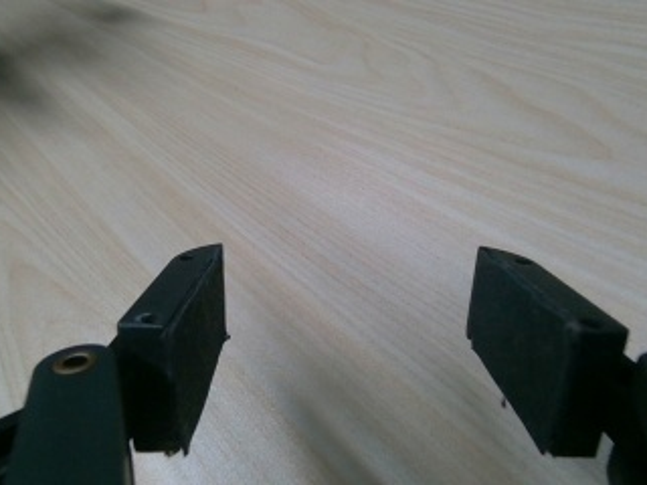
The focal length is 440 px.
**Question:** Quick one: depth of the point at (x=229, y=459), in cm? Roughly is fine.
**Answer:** 11 cm

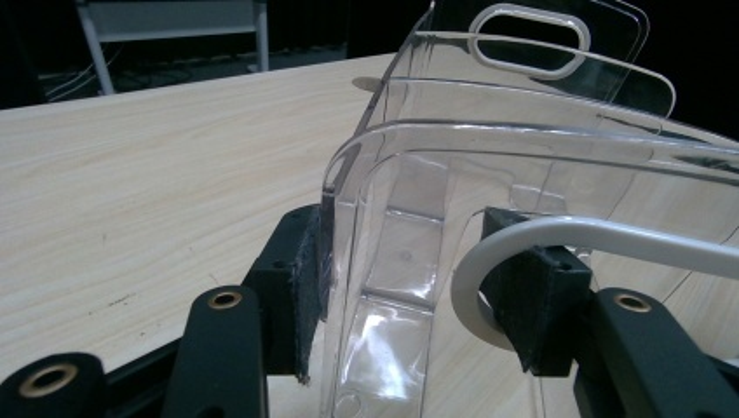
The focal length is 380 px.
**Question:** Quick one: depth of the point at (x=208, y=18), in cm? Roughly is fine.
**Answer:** 176 cm

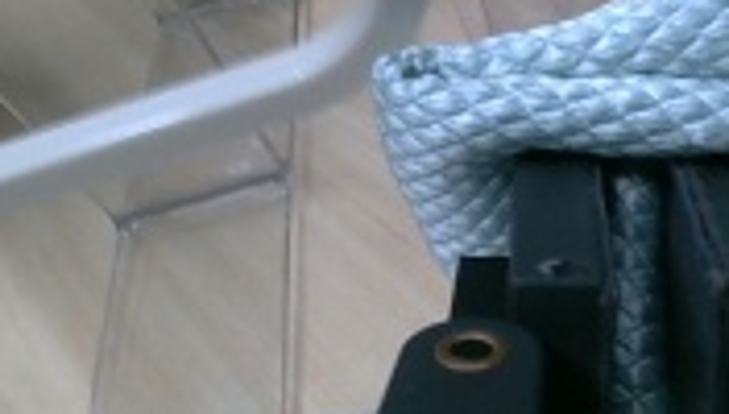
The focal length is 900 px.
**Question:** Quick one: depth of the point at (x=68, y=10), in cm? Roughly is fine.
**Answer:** 33 cm

